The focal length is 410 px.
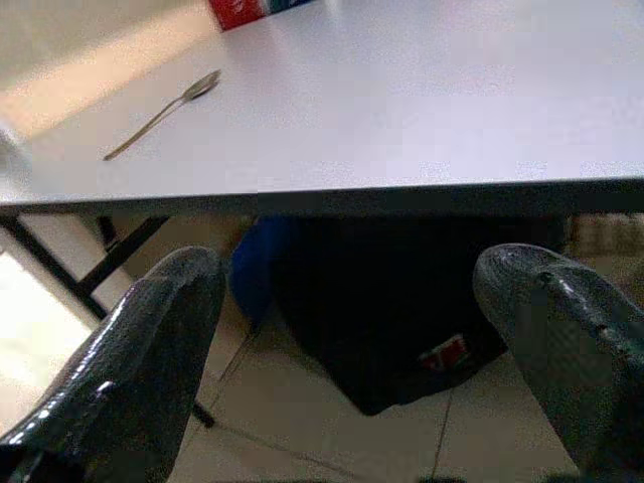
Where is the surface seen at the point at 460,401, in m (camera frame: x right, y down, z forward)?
(0.271, 0.323, 0.793)

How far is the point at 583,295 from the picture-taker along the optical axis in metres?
0.07

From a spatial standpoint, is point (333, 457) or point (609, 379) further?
point (333, 457)

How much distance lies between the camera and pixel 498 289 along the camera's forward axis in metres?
0.09

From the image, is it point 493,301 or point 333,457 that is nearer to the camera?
point 493,301

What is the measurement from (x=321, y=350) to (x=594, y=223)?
2.121 feet

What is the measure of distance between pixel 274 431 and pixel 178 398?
2.917ft

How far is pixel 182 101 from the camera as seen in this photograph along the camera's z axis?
0.48 m

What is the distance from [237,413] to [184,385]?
95.4 cm

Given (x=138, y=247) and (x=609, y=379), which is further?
(x=138, y=247)

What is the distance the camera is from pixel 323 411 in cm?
86.9

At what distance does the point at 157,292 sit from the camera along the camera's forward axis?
0.07 metres

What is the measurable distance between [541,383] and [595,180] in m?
0.11

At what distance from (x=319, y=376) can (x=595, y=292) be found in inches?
36.36

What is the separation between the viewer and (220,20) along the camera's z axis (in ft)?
3.16

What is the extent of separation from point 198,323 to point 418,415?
2.696 feet

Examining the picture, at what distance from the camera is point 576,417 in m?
0.07

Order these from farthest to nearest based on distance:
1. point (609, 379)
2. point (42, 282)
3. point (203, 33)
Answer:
1. point (203, 33)
2. point (42, 282)
3. point (609, 379)

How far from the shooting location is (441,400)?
2.643 feet

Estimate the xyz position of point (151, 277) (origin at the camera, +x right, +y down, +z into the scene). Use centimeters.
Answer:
(-3.2, 0.8, 7.7)

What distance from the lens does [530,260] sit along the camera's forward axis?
8.4 centimetres

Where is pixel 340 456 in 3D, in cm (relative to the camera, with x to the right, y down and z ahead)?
(3.7, 42.8, 79.1)

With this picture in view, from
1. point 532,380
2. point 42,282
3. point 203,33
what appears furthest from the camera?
point 203,33
